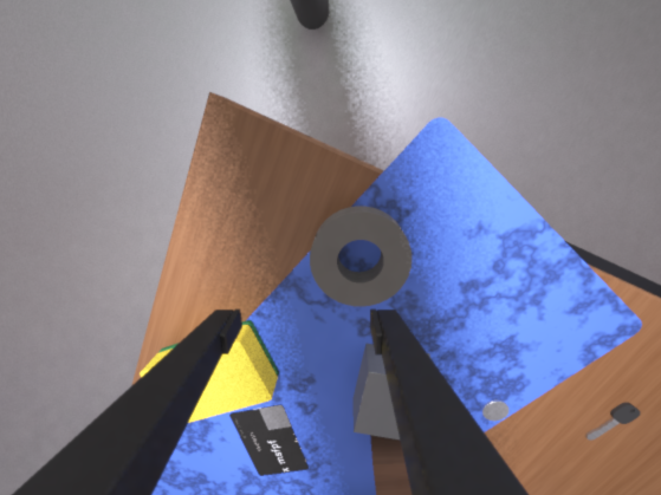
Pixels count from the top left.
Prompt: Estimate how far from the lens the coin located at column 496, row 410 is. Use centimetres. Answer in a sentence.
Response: In this image, the depth of the coin located at column 496, row 410 is roughly 26.7 cm.

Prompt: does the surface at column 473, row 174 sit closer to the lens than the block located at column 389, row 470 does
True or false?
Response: true

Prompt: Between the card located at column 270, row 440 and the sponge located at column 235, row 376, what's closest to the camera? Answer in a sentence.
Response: Looking at the card located at column 270, row 440 and the sponge located at column 235, row 376, what sits nearer the lens is the sponge.

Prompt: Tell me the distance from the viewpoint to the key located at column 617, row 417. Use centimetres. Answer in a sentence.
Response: The key located at column 617, row 417 is at a depth of 26.3 cm.

